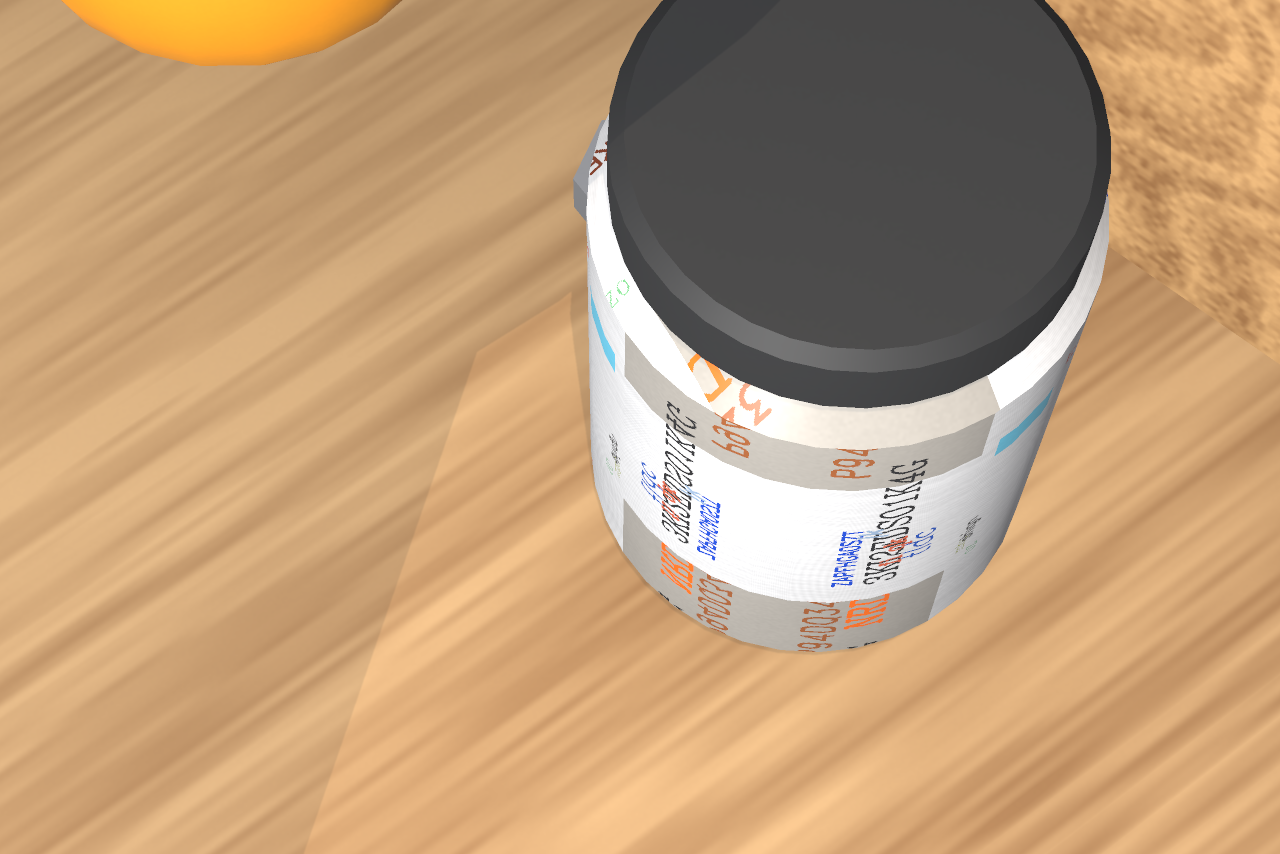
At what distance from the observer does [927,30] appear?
0.352 metres

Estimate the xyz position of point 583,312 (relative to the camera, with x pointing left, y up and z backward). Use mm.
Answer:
(9, 18, -456)

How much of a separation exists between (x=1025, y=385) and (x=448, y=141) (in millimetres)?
141

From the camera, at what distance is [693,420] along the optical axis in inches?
14.22

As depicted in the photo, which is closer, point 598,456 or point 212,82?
point 598,456

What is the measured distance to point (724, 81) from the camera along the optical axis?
1.144ft

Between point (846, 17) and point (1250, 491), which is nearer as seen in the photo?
point (846, 17)

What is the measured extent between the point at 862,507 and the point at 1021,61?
0.061 meters

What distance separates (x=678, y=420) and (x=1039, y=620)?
9.6 cm

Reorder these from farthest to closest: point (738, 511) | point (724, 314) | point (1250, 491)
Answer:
point (1250, 491) > point (738, 511) > point (724, 314)

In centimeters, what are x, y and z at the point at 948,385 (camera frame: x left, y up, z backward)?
(-3.7, 0.5, -34.6)

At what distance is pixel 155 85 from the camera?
47.0cm

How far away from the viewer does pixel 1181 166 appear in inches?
16.78

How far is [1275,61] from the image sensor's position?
0.388 m

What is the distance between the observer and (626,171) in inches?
13.56

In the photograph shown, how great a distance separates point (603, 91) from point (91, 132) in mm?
82

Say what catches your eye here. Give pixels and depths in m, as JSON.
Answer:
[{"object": "jar", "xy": [835, 300], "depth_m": 0.338}]

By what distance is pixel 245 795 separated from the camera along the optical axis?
1.400 ft
